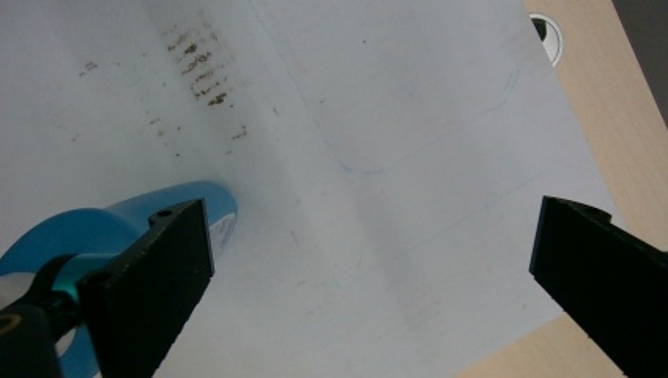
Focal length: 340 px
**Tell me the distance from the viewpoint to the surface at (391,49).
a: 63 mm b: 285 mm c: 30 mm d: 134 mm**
b

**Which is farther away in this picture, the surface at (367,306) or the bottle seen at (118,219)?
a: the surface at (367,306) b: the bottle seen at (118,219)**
a

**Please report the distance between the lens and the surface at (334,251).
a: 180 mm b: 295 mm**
b

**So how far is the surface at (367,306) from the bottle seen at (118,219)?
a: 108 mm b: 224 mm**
b

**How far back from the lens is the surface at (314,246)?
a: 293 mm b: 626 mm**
a

